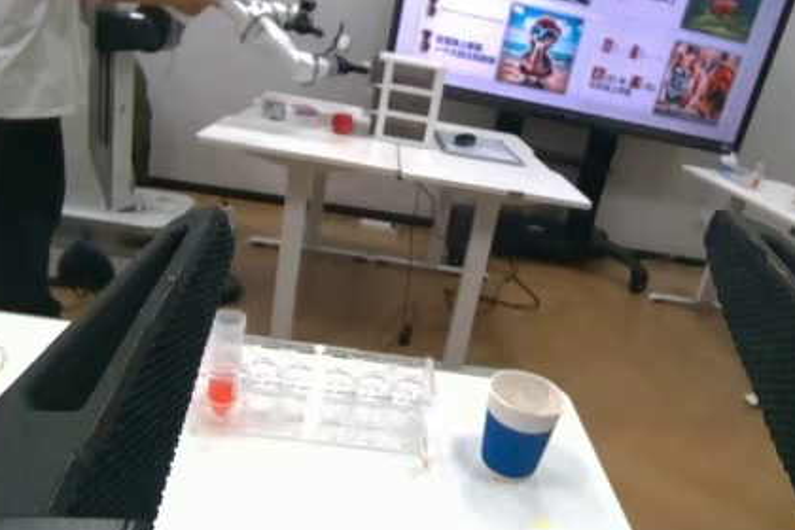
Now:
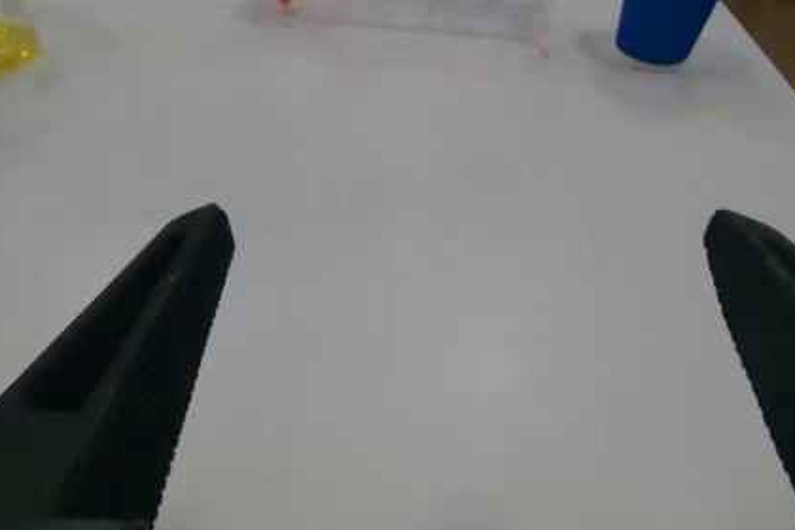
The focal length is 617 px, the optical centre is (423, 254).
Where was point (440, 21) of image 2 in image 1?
[343, 433]
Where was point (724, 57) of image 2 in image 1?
[565, 461]
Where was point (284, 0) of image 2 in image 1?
[220, 414]
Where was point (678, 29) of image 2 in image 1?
[524, 456]
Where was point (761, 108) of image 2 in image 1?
[590, 520]
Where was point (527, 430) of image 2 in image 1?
out of view
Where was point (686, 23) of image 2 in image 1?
[529, 452]
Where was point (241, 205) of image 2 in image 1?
out of view
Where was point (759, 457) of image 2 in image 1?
out of view
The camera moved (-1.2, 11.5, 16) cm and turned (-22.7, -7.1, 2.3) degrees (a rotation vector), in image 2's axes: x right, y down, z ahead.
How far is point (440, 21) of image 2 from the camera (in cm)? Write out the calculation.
Same point in image 1: (343, 433)
Lens distortion: small
Without the rotation = (343, 433) rotated by (22.7, 7.1, -2.3) degrees = (424, 184)
Parallax in y = 184 - 21 = 163 px
Pixels from centre = 184 - 254 = -70 px
Depth = (focal length * move down - pixels from centre * move ahead) / parallax = (617 * 11.5 - (-70) * 16) / 163 = (7095.5 - (-1120)) / 163 = 8215.5 / 163 = 50.4 cm
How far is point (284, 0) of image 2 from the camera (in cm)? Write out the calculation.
Same point in image 1: (220, 414)
Lens distortion: small
Without the rotation = (220, 414) rotated by (22.7, 7.1, -2.3) degrees = (308, 170)
Parallax in y = 170 - 0 = 170 px
Pixels from centre = 170 - 254 = -84 px
Depth = (focal length * move down - pixels from centre * move ahead) / parallax = (617 * 11.5 - (-84) * 16) / 170 = (7095.5 - (-1344)) / 170 = 8439.5 / 170 = 49.6 cm
